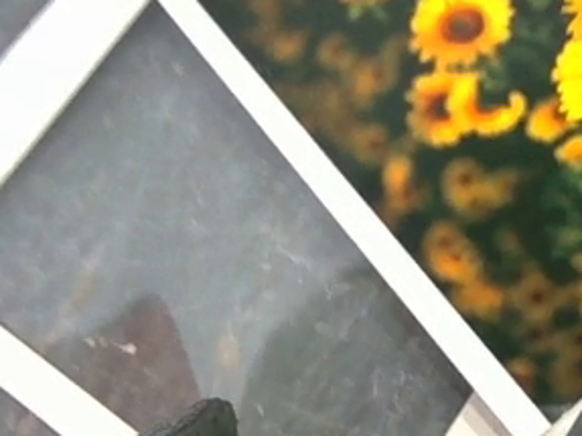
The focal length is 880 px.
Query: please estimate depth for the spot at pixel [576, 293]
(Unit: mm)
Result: Approximately 395 mm
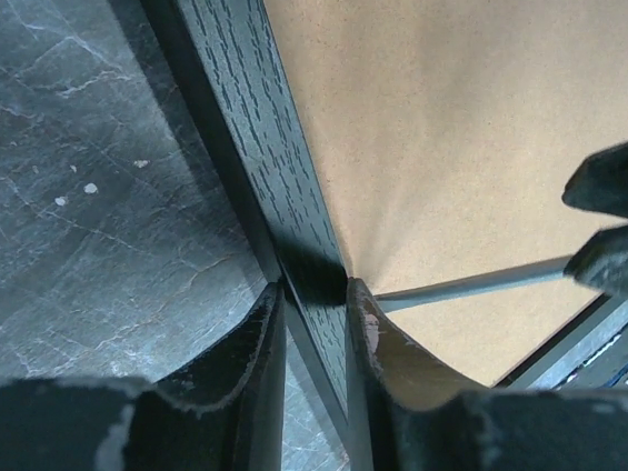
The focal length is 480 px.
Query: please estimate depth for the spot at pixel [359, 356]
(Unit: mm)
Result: Approximately 90 mm
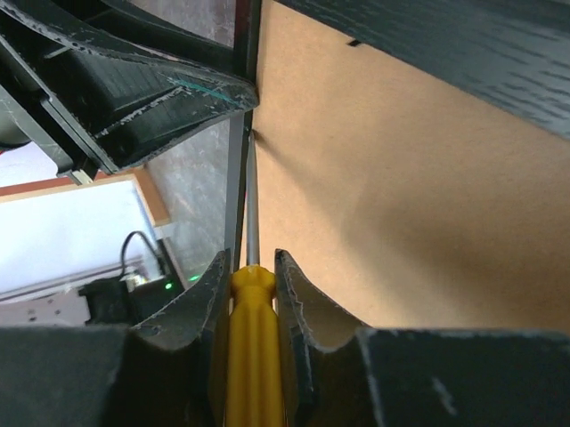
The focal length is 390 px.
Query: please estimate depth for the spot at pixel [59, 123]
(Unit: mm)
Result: Approximately 175 mm
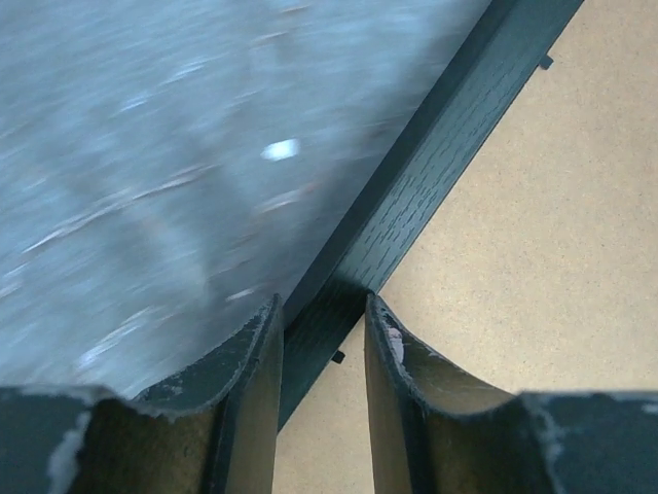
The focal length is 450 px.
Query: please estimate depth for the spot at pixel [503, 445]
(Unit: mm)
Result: Approximately 38 mm
